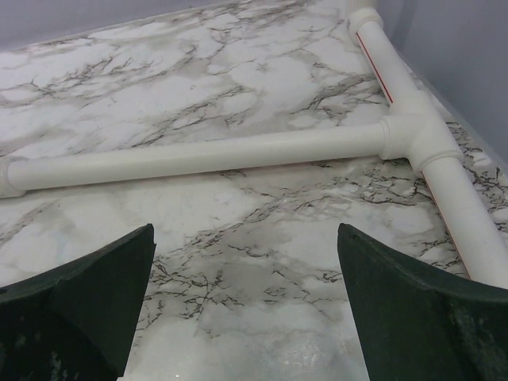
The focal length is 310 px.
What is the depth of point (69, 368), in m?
0.083
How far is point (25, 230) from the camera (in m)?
0.245
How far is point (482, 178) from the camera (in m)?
0.239
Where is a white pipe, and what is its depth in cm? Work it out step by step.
Location: (359, 140)
Opposite edges: (7, 176), (383, 138)
Apparent size = sqrt((383 - 7)^2 + (176 - 138)^2) = 378 px
Real size ≈ 30.1 cm
Distance from the camera = focal length * real size / apparent size = 310 * 30.1 / 378 = 24.7 cm
